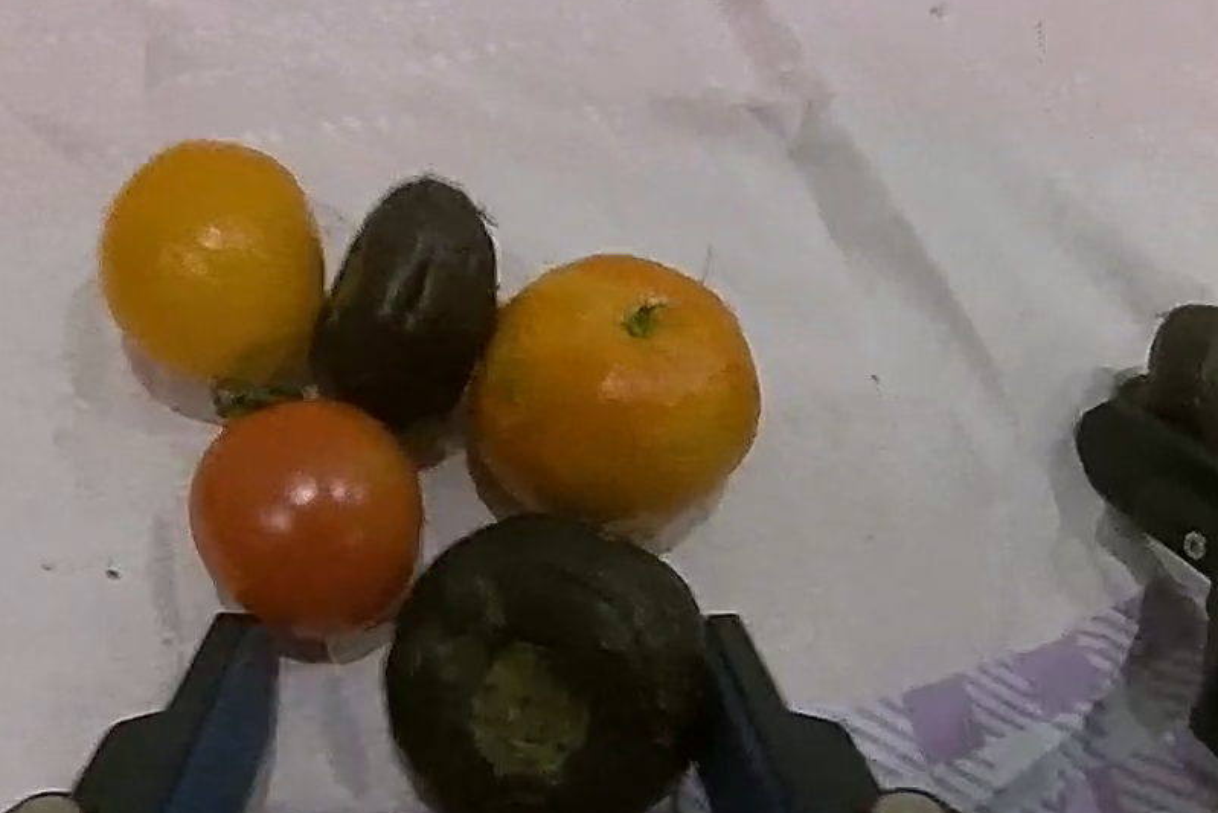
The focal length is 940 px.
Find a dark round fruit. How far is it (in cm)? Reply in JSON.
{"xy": [549, 682], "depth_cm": 10.4}
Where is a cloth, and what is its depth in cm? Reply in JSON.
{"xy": [964, 70], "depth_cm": 21.6}
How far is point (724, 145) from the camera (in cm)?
18.9
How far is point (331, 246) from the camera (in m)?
0.166
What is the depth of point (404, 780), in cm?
12.0
